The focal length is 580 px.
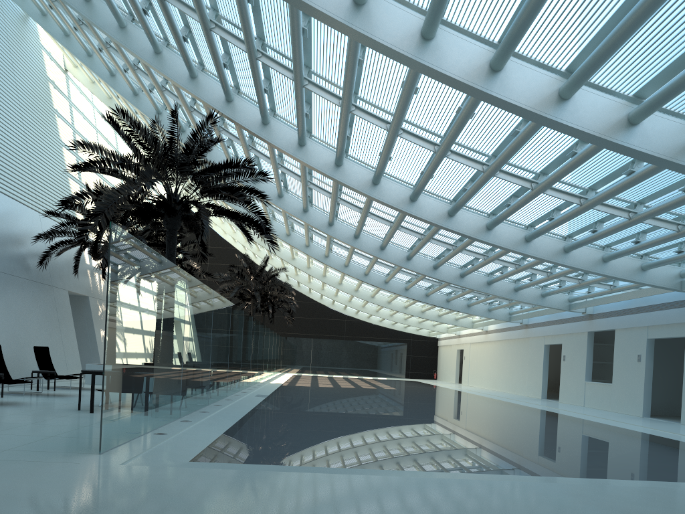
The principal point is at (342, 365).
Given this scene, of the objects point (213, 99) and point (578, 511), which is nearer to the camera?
point (578, 511)

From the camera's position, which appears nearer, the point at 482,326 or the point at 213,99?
the point at 213,99

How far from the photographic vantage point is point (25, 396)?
1335 centimetres

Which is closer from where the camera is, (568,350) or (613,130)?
(613,130)

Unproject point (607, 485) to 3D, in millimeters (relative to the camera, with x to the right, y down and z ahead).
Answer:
(2874, 1303, 6336)

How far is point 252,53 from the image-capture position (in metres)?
10.2

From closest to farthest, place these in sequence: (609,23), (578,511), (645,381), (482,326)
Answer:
(578,511) → (609,23) → (645,381) → (482,326)

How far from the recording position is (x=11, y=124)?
62.0 feet

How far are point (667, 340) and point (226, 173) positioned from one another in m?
13.9

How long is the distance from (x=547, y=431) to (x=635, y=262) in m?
5.03

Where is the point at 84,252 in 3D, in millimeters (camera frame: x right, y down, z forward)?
(-10391, -4548, 23500)

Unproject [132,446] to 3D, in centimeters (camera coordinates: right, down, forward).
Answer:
(-262, 101, 727)

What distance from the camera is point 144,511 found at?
4.39 m

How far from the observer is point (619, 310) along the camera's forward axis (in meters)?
18.3

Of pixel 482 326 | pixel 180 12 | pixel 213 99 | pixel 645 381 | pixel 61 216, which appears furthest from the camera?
pixel 482 326

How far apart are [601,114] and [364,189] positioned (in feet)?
22.0

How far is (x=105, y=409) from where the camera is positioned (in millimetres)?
6718

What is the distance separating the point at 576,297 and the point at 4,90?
19828 mm

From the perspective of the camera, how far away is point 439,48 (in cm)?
737

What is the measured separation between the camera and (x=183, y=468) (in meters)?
6.10

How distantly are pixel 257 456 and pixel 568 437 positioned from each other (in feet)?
21.7

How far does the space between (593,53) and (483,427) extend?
291 inches

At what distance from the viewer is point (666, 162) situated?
7.62 m
